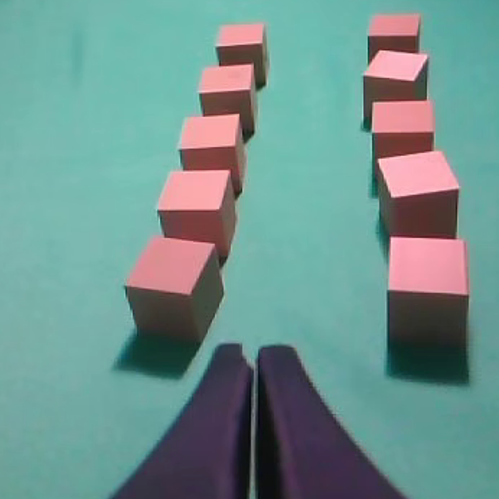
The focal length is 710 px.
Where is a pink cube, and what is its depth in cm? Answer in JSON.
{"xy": [175, 292], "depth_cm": 27.7}
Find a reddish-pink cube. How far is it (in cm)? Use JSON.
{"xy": [211, 140], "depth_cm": 36.6}
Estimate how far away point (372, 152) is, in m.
0.360
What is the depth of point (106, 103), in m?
0.453
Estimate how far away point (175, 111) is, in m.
0.434
